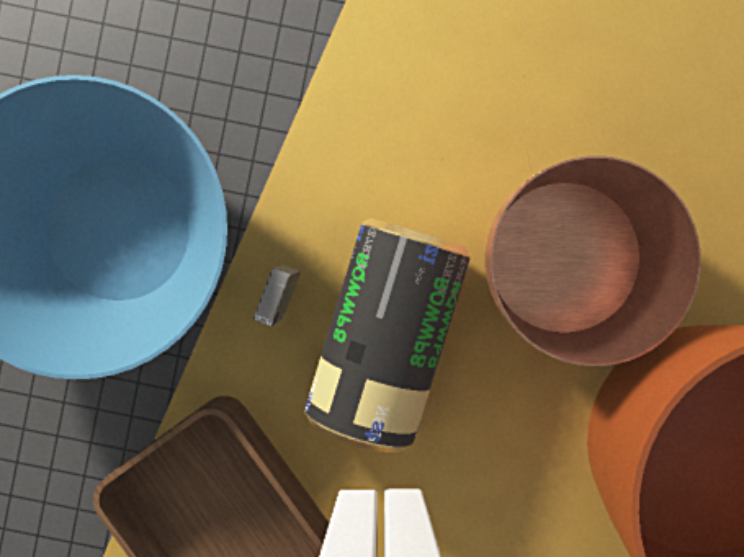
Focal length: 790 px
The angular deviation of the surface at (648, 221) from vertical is 9°.
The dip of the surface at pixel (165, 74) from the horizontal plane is 0°.
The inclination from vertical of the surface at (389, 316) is 86°.
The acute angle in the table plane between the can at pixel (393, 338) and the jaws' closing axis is 73°.
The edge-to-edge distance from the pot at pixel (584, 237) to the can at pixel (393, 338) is 0.8 cm.
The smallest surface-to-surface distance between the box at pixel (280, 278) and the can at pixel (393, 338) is 2.9 cm.
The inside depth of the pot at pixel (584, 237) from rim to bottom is 7.5 cm.
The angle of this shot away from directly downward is 3°.
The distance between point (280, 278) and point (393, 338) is 7.2 cm.
